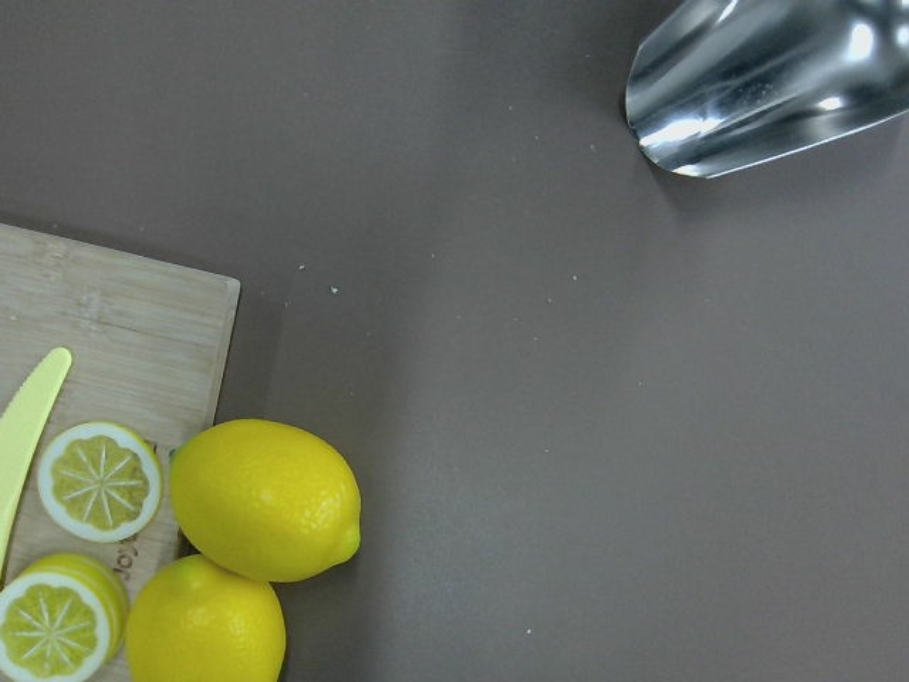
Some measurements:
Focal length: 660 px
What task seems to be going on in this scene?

Lemons seem to be getting cut into slices, perhaps as pretend food preparation.

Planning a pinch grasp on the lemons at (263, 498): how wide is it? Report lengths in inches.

Around 3.2in.

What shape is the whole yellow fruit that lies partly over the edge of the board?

It is oval with a small pointed tip.

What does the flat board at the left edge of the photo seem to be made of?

Wood or bamboo

